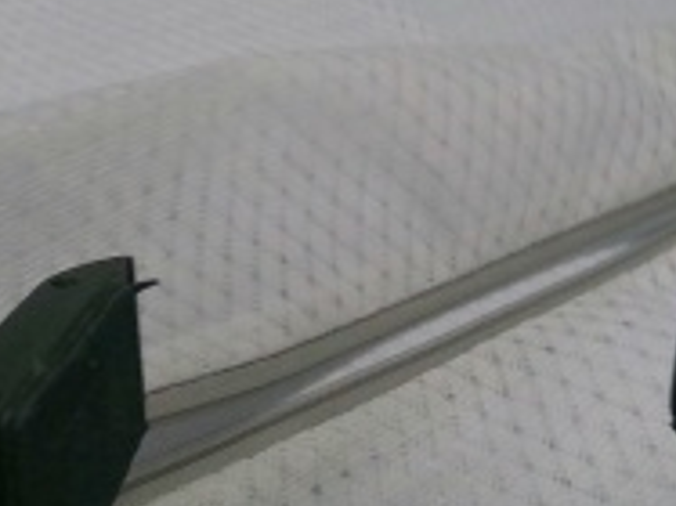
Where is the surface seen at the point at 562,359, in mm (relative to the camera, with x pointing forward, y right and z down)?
(163, 46, 22)

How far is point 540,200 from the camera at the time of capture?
0.184 metres

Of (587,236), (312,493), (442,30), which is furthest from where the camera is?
(442,30)

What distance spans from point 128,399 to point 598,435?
0.095 metres

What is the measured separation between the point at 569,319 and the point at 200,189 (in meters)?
0.083

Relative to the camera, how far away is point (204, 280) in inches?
6.08

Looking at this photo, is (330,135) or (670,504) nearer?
(670,504)

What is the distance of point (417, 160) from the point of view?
17.3cm

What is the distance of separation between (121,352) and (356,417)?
6.3 cm

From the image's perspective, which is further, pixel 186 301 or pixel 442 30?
pixel 442 30

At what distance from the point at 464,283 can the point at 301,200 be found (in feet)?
0.132

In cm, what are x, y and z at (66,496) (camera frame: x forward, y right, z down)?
(7.9, -2.8, 2.5)

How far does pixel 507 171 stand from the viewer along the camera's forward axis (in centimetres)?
18.0

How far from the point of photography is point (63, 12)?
238 millimetres

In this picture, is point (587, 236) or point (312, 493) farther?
point (587, 236)

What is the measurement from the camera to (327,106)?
0.549 ft

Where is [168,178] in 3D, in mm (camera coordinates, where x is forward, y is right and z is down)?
(156, -34, -15)

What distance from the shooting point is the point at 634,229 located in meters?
0.191

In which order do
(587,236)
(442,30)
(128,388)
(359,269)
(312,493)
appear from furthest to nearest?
(442,30) → (587,236) → (359,269) → (312,493) → (128,388)

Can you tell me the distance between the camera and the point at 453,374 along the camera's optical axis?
157 millimetres

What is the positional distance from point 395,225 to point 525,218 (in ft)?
0.110

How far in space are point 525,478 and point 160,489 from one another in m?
0.065

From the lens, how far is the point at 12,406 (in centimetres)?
7.0
